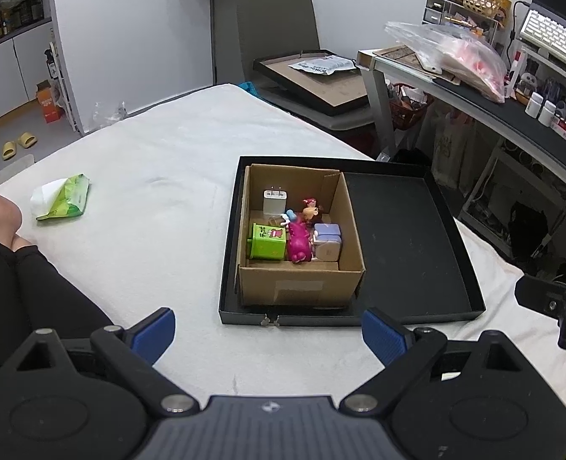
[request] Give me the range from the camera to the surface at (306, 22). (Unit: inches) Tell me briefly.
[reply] 42.7 inches from the camera.
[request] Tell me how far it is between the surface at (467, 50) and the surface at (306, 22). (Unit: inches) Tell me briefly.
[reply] It comes to 32.2 inches.
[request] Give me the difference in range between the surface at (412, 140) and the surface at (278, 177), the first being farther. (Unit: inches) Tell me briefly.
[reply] The surface at (412, 140) is farther by 22.6 inches.
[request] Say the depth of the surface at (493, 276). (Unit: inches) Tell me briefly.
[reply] It's 18.8 inches away.
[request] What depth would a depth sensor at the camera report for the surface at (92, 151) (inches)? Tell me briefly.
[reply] It's roughly 26.7 inches from the lens.
